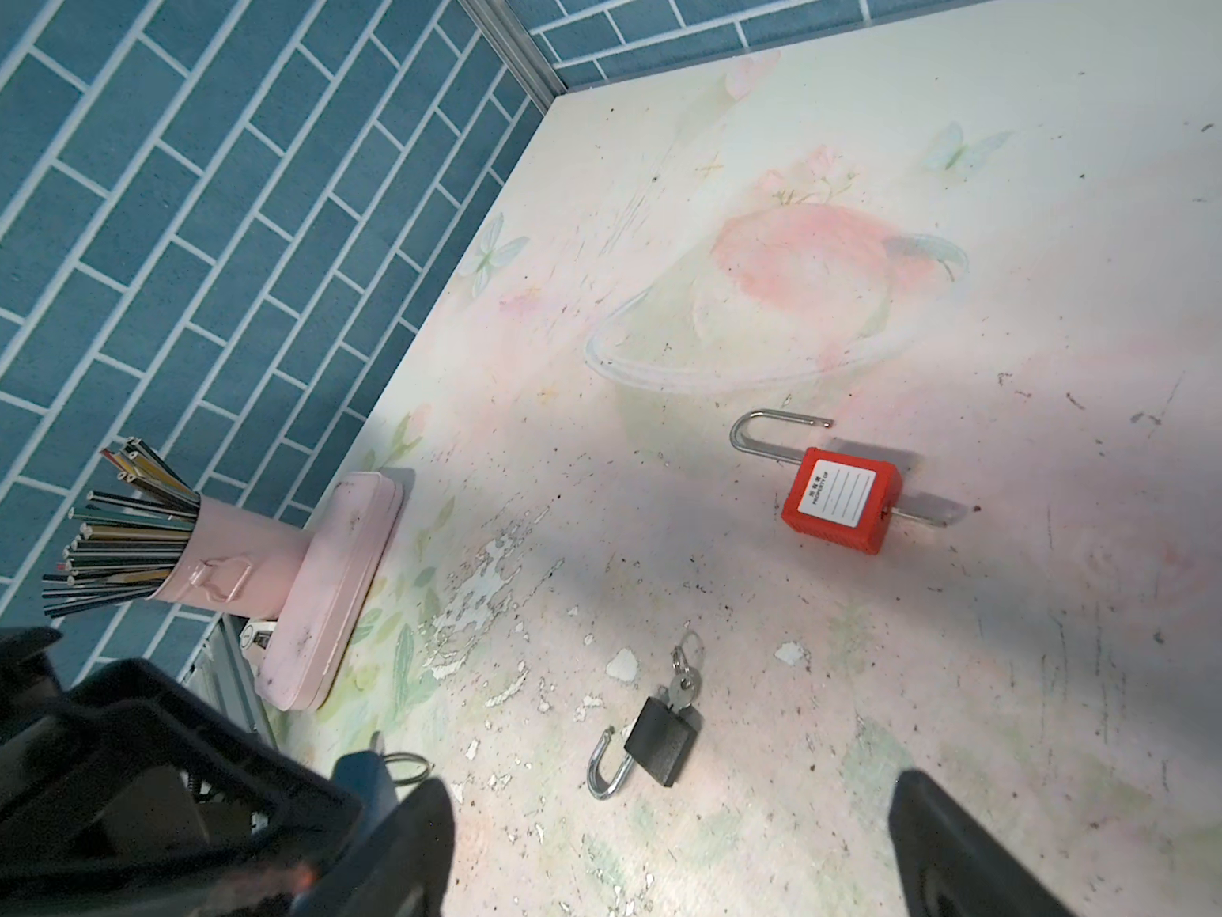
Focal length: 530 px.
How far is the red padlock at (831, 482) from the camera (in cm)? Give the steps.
Real size ≈ 4.3 cm
Endpoints: (796, 530), (852, 455)
Size in the image = √((852 - 796)² + (530 - 455)²) = 94 px
Distance from the camera = focal length · real size / size in the image = 530 · 4.3 / 94 = 24.2 cm
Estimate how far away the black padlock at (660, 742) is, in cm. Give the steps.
Real size ≈ 3.2 cm
Endpoints: (632, 728), (686, 755)
Size in the image = √((686 - 632)² + (755 - 728)²) = 60 px
Distance from the camera = focal length · real size / size in the image = 530 · 3.2 / 60 = 28.3 cm
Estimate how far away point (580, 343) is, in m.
0.449
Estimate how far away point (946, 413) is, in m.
0.265
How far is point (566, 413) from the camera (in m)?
0.426
